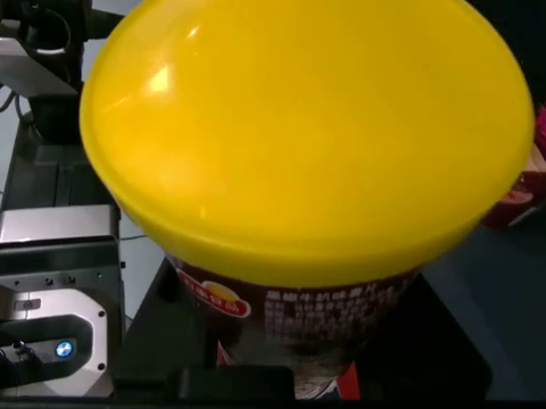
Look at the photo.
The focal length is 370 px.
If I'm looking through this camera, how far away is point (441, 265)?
37.9 centimeters
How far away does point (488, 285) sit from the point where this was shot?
37.1 centimeters
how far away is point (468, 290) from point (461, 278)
1.2 centimeters
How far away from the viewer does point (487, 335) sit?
33.8 centimeters
